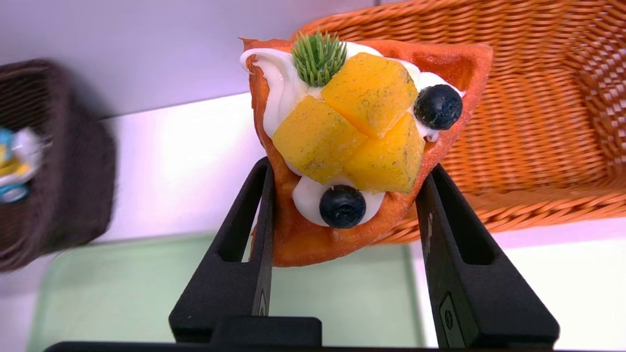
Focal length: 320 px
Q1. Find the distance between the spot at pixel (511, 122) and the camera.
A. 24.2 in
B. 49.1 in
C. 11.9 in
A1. C

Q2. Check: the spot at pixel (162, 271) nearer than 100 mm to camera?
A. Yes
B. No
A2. B

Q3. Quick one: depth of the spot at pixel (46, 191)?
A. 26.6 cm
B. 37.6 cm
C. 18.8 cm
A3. A

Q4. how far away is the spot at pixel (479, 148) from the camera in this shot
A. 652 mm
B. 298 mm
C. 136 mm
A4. B

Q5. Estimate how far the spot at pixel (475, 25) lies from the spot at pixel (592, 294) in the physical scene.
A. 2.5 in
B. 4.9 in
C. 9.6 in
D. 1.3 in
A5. C

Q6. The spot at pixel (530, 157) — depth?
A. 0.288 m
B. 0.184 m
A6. A

